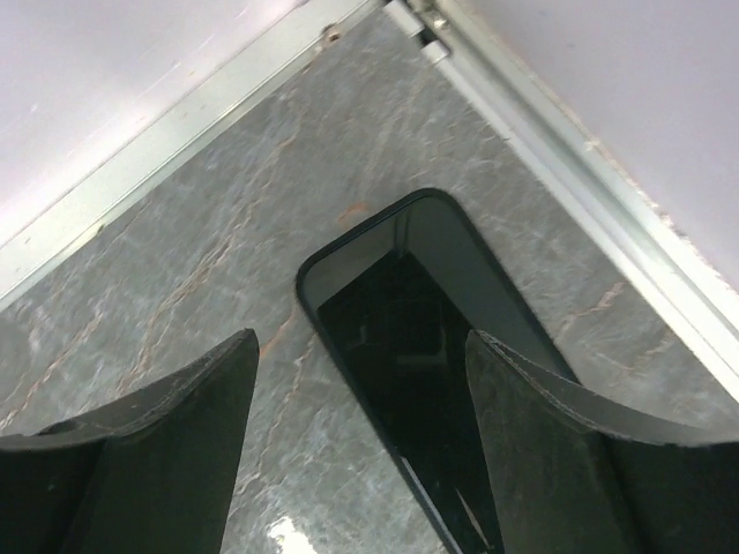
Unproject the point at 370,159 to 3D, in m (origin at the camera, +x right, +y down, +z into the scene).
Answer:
(0.001, -0.051, 0.196)

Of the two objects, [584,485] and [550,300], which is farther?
[550,300]

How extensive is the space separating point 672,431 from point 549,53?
0.202 meters

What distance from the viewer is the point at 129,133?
208 mm

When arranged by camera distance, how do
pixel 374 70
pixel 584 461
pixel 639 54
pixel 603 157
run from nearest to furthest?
1. pixel 584 461
2. pixel 639 54
3. pixel 374 70
4. pixel 603 157

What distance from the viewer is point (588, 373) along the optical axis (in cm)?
17.9

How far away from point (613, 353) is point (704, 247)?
0.089m

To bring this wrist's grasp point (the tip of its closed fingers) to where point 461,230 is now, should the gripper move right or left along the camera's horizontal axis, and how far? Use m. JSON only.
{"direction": "right", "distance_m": 0.039}

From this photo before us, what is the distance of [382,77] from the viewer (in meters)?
0.199

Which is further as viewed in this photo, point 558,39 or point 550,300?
point 558,39

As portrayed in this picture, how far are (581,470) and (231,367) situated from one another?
3.39 inches

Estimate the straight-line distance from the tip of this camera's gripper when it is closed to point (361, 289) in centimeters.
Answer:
3.4

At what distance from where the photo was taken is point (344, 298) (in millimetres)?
179

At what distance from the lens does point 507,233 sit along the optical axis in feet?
0.615

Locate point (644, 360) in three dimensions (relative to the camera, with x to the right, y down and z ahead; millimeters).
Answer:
(110, 33, 178)

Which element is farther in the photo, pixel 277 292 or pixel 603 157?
pixel 603 157

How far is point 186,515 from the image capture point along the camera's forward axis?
91 mm

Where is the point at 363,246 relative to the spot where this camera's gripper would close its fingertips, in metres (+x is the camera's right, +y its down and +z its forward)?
(0.000, -0.033, 0.032)

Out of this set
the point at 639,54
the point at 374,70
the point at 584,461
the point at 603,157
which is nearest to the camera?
the point at 584,461

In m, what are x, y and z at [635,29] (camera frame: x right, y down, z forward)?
(0.099, -0.092, 0.165)

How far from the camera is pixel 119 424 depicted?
0.076 m

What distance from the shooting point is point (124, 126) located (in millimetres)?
205

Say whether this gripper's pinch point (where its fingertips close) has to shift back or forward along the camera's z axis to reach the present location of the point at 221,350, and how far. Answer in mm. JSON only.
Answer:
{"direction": "back", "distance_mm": 25}

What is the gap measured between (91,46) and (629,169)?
9.64 inches

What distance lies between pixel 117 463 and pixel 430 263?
13.2cm

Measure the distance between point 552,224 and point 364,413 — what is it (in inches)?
4.34

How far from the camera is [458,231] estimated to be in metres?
0.179
